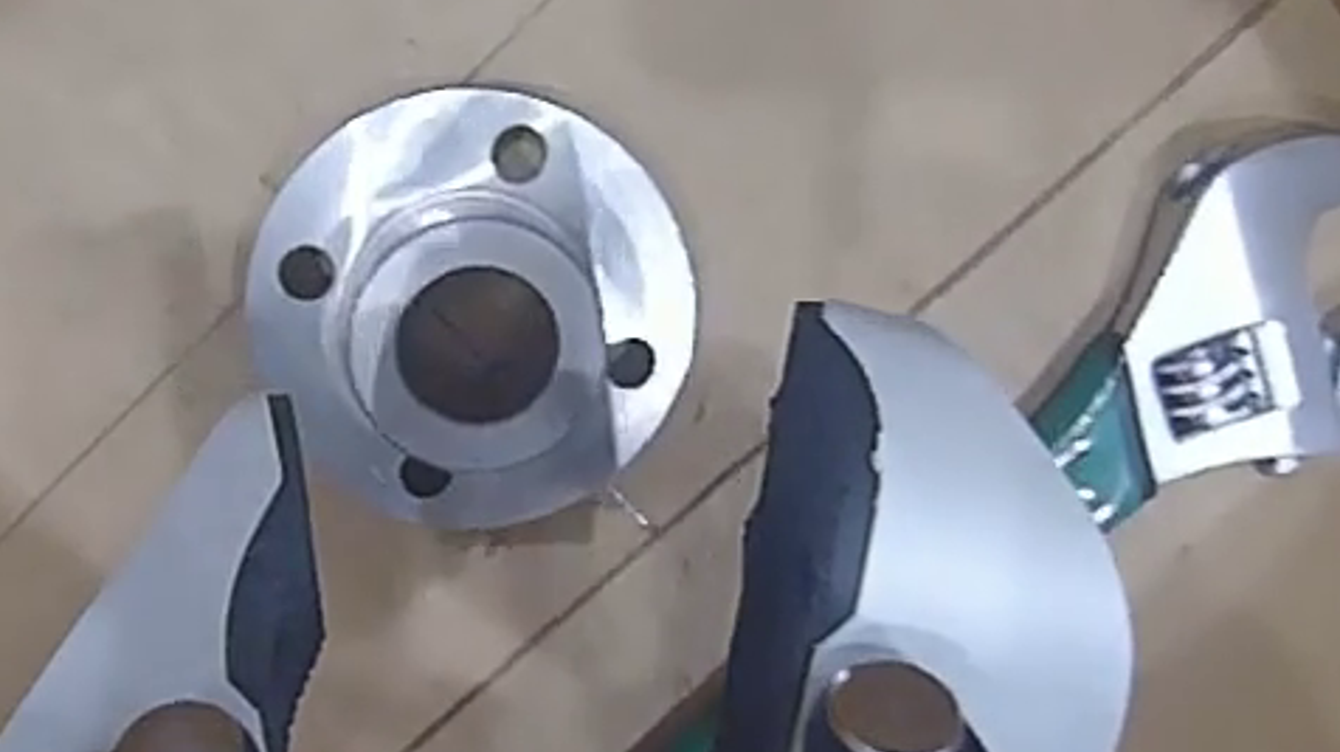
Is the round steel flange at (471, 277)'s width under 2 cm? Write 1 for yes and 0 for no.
0
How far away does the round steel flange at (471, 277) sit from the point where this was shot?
Around 6.6 in.
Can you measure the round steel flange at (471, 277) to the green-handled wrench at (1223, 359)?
Looks like 3.8 in.
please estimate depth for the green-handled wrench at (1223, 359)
Somewhere near 6.8 in.
